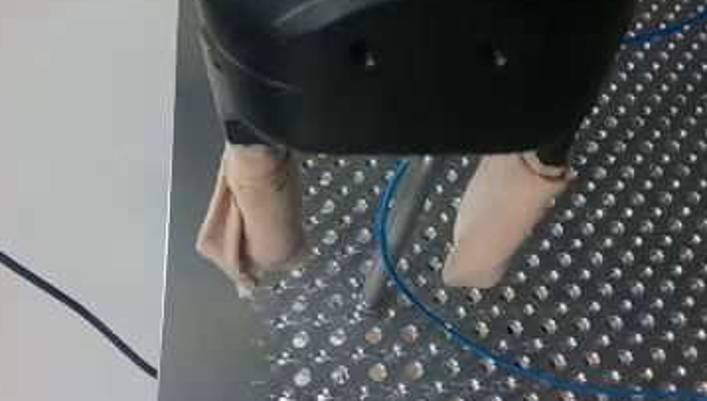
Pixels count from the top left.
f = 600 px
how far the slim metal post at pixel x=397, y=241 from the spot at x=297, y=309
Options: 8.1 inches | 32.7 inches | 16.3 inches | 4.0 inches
4.0 inches
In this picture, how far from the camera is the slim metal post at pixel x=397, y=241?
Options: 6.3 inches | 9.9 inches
9.9 inches
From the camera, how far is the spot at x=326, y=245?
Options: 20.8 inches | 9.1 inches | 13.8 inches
13.8 inches
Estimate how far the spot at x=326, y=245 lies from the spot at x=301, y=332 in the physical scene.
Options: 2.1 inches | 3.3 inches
2.1 inches
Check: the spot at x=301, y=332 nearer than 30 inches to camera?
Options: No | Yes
Yes
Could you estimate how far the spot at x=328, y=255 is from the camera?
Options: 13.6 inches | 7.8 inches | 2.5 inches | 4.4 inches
13.6 inches
